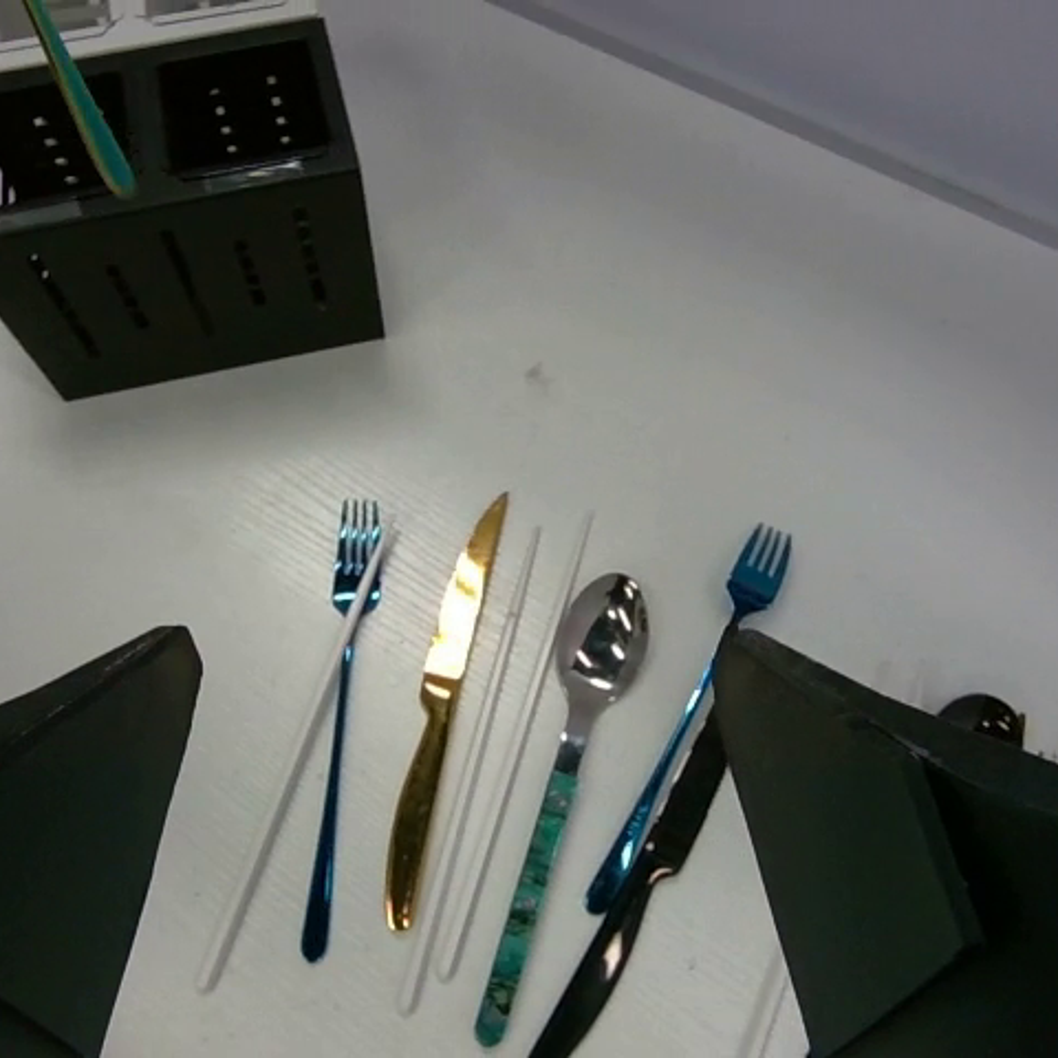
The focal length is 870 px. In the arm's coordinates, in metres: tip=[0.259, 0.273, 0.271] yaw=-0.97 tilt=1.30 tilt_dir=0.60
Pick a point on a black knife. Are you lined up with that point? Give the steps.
Black knife: at (664, 854)
Spot straight below the gripper: (464, 827)
Error right in the image ≈ 0.089 m
Error up in the image ≈ -0.012 m
Image right, in the arm's axes = (cos(yaw), sin(yaw)) = (cos(-0.97), sin(-0.97)) = (0.565, -0.825)
Image up, in the arm's axes = (-sin(yaw), cos(yaw)) = (0.825, 0.565)
Move = error right · image right + error up · image up = 0.089 · (0.565, -0.825) + (-0.012) · (0.825, 0.565) = (0.040, -0.080) m
Target = tip + move = (0.259, 0.273) + (0.040, -0.080) = (0.299, 0.193) m
Distance to move = √(0.040² + (-0.080)²) = 0.089 m
Lined up (within 0.02 m)? 0.089 ≥ 0.02, so no
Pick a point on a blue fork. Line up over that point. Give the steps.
Blue fork: at (757, 574)
Spot straight below the gripper: (464, 827)
Error right in the image ≈ 0.144 m
Error up in the image ≈ 0.115 m
Image right, in the arm's axes = (cos(yaw), sin(yaw)) = (cos(-0.97), sin(-0.97)) = (0.565, -0.825)
Image up, in the arm's axes = (-sin(yaw), cos(yaw)) = (0.825, 0.565)
Move = error right · image right + error up · image up = 0.144 · (0.565, -0.825) + 0.115 · (0.825, 0.565) = (0.176, -0.054) m
Target = tip + move = (0.259, 0.273) + (0.176, -0.054) = (0.435, 0.219) m
Distance to move = √(0.176² + (-0.054)²) = 0.184 m
Lined up to begin with (within 0.02 m)? 0.184 ≥ 0.02, so no
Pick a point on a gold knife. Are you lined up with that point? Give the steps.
Gold knife: at (444, 671)
Spot straight below the gripper: (464, 827)
Error right in the image ≈ -0.009 m
Error up in the image ≈ 0.072 m
Image right, in the arm's axes = (cos(yaw), sin(yaw)) = (cos(-0.97), sin(-0.97)) = (0.565, -0.825)
Image up, in the arm's axes = (-sin(yaw), cos(yaw)) = (0.825, 0.565)
Move = error right · image right + error up · image up = -0.009 · (0.565, -0.825) + 0.072 · (0.825, 0.565) = (0.054, 0.048) m
Target = tip + move = (0.259, 0.273) + (0.054, 0.048) = (0.313, 0.321) m
Distance to move = √(0.054² + 0.048²) = 0.072 m
Lined up (within 0.02 m)? 0.072 ≥ 0.02, so no
